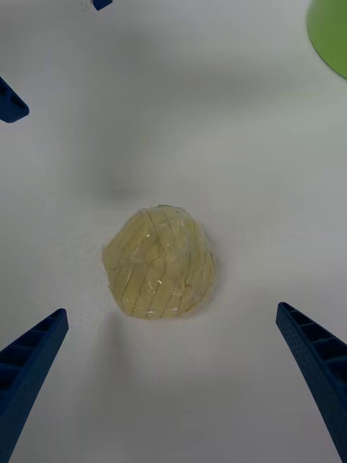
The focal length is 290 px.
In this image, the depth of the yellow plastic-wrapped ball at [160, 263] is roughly 143 millimetres.
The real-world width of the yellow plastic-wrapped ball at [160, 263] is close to 59 millimetres.
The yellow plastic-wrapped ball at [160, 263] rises 62 millimetres from the table.
